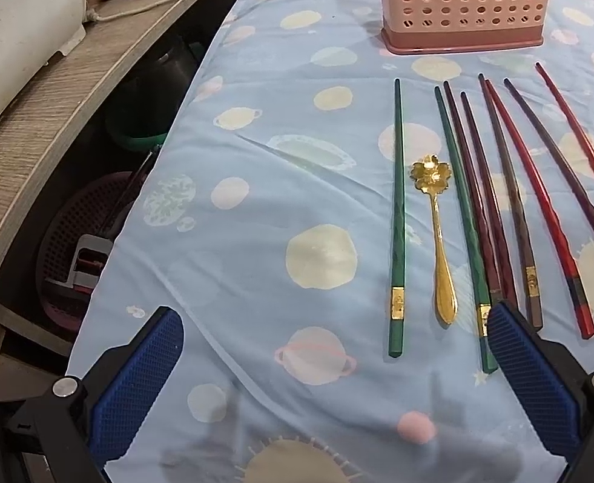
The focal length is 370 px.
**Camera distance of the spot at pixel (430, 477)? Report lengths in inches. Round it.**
6

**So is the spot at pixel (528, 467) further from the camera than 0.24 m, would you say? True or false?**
False.

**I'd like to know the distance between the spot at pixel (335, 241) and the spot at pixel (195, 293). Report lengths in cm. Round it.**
10

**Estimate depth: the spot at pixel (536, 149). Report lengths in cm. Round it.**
24

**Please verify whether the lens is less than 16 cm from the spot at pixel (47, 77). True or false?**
False.

